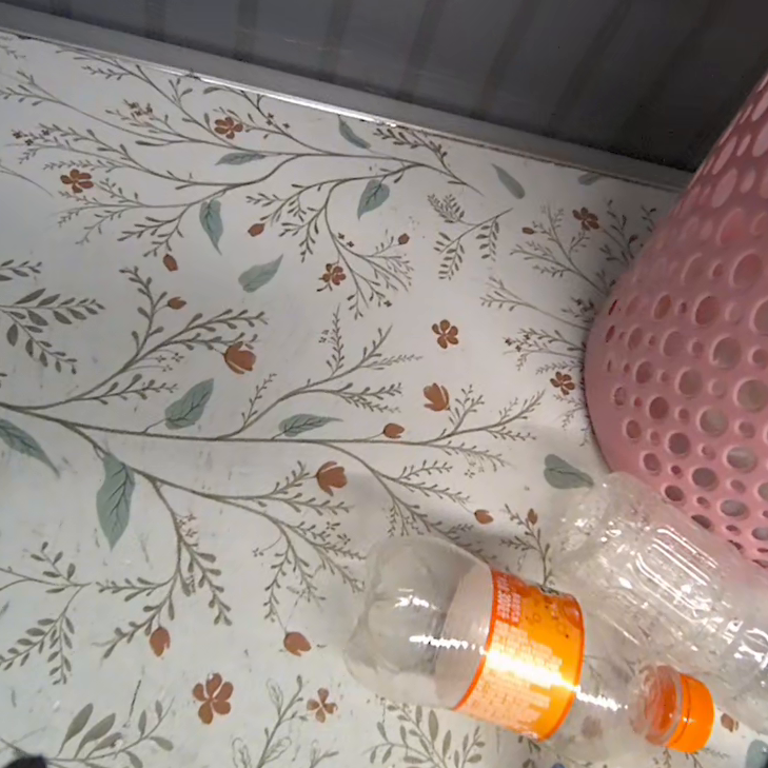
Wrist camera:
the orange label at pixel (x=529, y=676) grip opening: 3.9 cm
